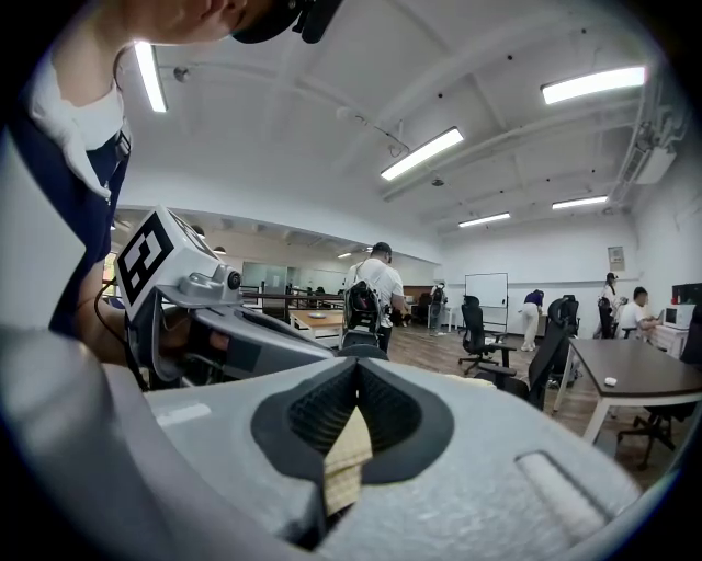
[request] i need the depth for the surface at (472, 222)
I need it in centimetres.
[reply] 352 cm
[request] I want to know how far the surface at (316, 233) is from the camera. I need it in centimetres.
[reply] 325 cm
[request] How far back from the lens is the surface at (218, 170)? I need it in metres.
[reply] 2.18 m
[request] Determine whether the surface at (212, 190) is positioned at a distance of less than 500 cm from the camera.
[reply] yes
